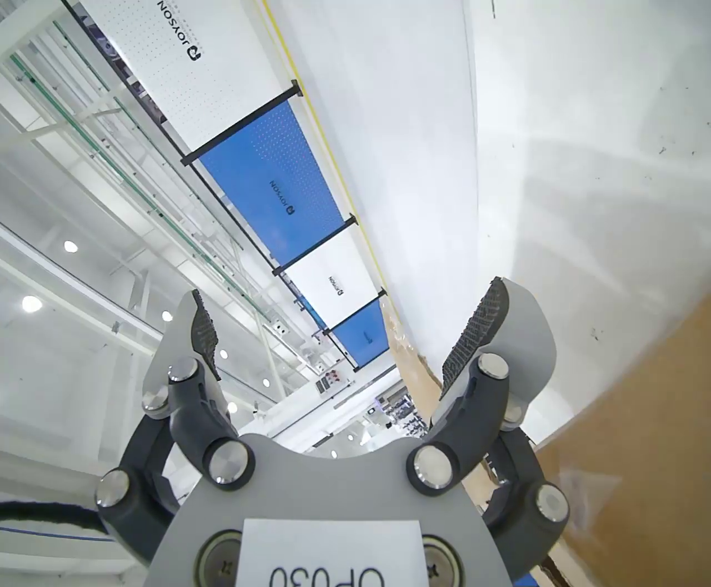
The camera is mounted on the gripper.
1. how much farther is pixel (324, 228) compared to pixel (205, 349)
3.03 meters
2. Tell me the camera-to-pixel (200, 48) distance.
1.88 meters
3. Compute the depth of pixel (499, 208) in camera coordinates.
0.22 meters
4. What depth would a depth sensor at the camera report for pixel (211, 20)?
1.82 meters
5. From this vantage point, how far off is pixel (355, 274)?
3.67 meters
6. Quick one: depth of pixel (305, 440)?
3.75 meters
